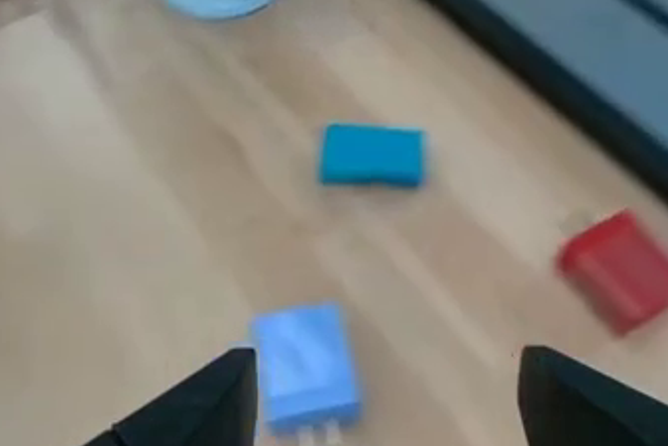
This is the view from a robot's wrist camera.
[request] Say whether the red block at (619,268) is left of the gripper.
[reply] no
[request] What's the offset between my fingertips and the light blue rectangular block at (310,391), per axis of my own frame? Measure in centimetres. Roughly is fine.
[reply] 2 cm left, 11 cm down, 17 cm forward
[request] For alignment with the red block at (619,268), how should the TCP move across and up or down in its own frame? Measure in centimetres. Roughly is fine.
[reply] 14 cm right, 7 cm down
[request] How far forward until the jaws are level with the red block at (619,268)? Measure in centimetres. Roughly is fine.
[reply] approx. 22 cm
